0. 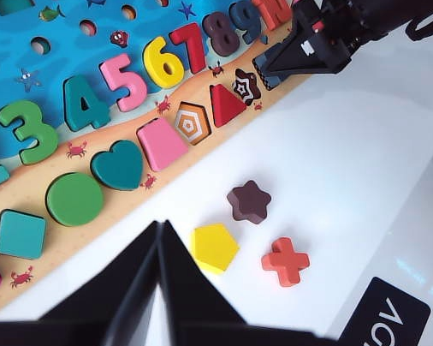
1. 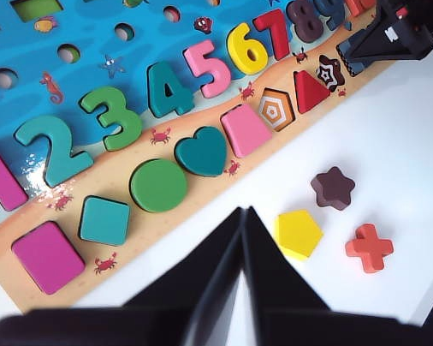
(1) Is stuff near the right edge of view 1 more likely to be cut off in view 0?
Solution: no
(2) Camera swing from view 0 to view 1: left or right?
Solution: left
